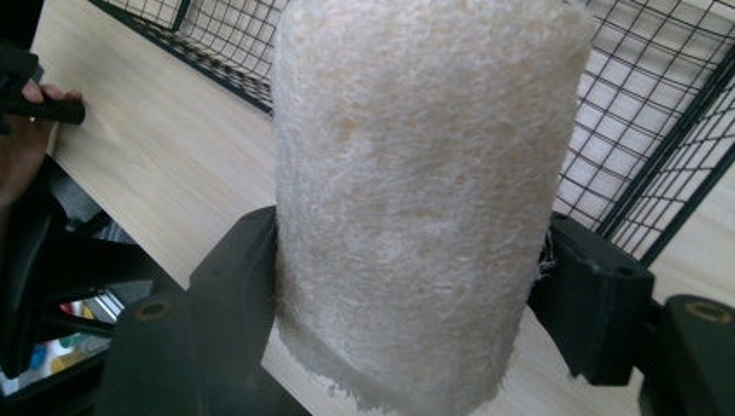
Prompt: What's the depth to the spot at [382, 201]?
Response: 6 cm

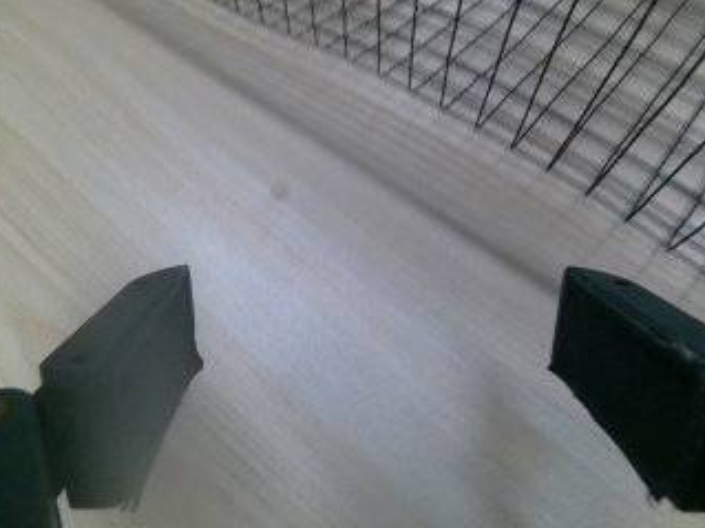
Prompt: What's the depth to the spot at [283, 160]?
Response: 16 cm

